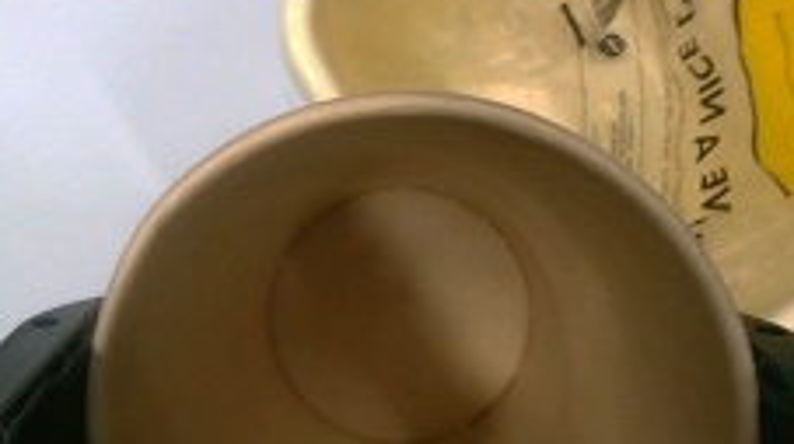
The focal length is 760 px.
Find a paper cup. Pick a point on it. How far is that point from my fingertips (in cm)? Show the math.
Where the fingertips would meet: at (377, 354), depth ≈ 11.2 cm
Paper cup: at (417, 417), depth ≈ 16.4 cm
Forward = object depth − fingertip depth = 16.4 − 11.2 = 5.2 cm
Right of the fingertips ≈ 1.3 cm
Down from the fingertips ≈ 1.7 cm
Distance = √(forward² + right² + down²) = √(5.2² + 1.3² + 1.7²) = 5.6 cm
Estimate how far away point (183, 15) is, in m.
0.343
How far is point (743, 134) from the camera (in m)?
0.290
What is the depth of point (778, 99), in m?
0.272
